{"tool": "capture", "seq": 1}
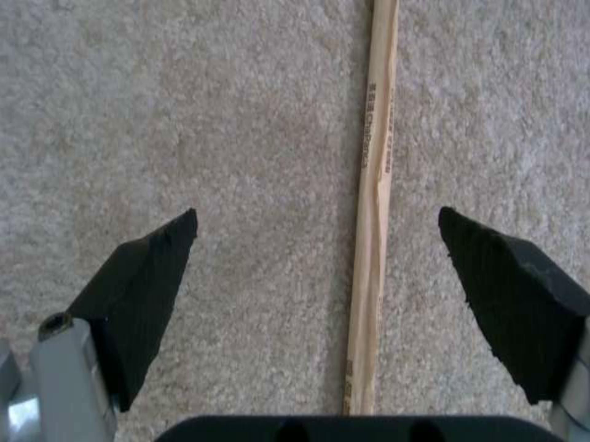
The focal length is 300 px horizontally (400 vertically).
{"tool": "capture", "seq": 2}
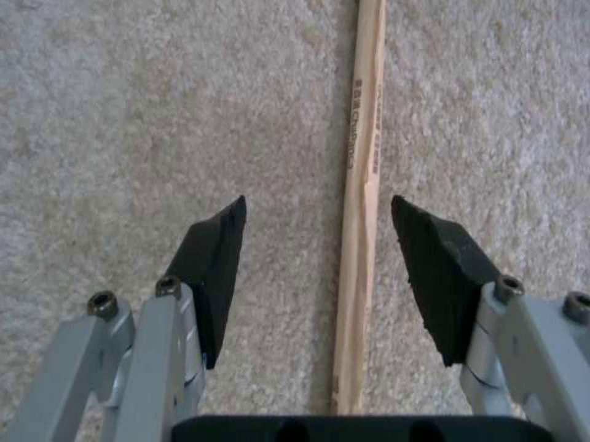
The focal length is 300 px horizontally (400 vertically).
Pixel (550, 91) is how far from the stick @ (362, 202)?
Roughly 13.9 cm.

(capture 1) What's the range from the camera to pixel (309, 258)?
Roughly 14.7 cm.

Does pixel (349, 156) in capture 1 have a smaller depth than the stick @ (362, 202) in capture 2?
No.

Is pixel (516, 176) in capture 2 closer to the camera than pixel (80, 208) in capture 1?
No.

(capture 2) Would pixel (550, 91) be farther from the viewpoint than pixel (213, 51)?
Yes.

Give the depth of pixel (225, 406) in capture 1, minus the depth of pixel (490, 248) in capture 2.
-2.5 cm.

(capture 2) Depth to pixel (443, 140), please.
Roughly 16.1 cm.

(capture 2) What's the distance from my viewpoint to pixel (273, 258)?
Roughly 13.7 cm.

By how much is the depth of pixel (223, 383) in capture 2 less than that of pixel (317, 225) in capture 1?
2.5 cm.

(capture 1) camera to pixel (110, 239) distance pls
Roughly 13.0 cm.

